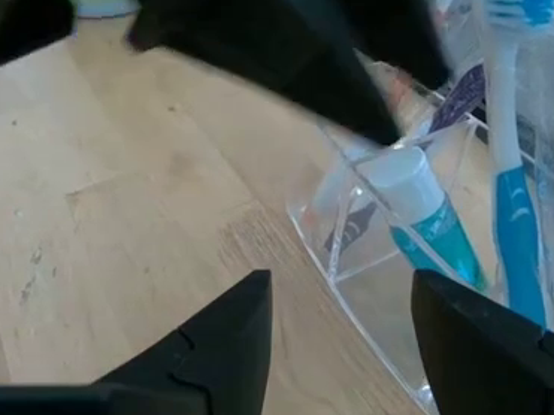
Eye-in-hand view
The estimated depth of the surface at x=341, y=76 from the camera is 134 mm.
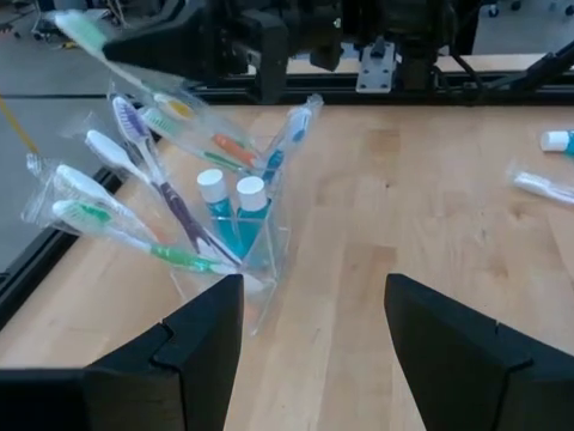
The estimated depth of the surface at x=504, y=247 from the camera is 358 mm.
